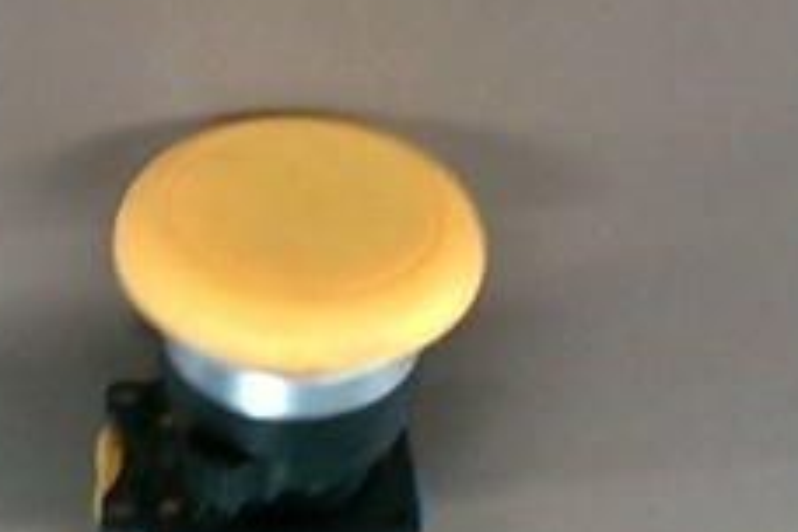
Input: 16 millimeters of clearance, enough for the yellow button?
Output: nope
